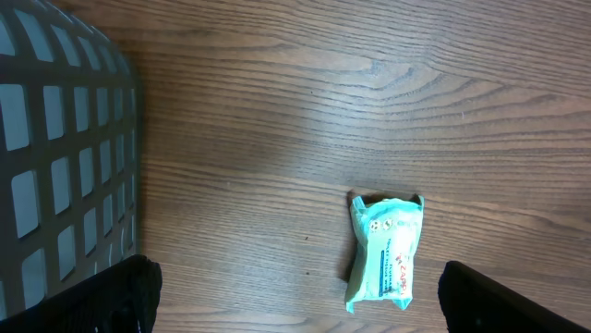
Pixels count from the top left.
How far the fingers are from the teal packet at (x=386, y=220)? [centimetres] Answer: 20.9 cm.
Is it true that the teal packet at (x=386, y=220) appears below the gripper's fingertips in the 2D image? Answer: No.
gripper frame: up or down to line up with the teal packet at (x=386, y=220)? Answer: Down.
